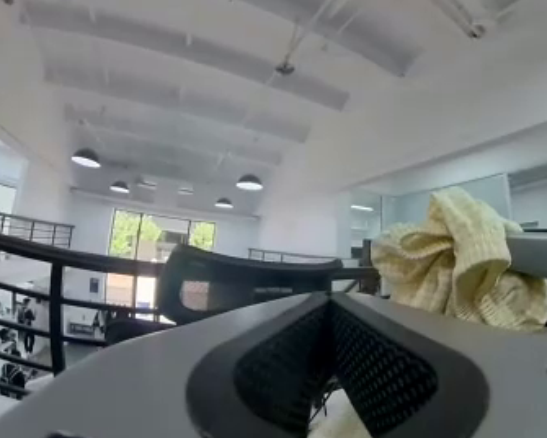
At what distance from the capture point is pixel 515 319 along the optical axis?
4.68 inches

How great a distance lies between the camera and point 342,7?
2.04m

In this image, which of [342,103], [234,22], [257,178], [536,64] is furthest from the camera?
[257,178]

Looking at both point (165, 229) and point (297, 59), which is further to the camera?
point (165, 229)

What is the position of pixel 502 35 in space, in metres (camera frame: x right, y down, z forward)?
(2.304, -1.826, 1.386)

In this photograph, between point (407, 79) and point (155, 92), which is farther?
point (155, 92)

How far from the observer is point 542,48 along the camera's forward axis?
1.05 m

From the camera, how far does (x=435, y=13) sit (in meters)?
1.76

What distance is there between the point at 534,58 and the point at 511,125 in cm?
72.1

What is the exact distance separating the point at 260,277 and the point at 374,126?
368.3cm

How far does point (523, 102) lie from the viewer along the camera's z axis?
1.37 meters

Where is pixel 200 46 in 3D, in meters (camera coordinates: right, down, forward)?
(-1.198, -2.466, 3.107)

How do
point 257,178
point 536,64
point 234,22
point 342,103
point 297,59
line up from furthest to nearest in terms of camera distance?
point 257,178
point 342,103
point 297,59
point 234,22
point 536,64

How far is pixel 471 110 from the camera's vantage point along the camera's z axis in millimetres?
1916

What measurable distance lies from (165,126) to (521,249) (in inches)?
243.27

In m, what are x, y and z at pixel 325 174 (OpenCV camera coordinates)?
(0.995, -0.855, 4.616)

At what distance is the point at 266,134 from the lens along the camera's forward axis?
513.0cm

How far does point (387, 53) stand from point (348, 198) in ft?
9.49

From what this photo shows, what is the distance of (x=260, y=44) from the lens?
2955 millimetres

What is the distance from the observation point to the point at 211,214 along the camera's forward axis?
756.7 cm

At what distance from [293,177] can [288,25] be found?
3654 millimetres

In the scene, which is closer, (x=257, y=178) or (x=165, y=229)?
(x=257, y=178)

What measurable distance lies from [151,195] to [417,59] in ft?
23.80
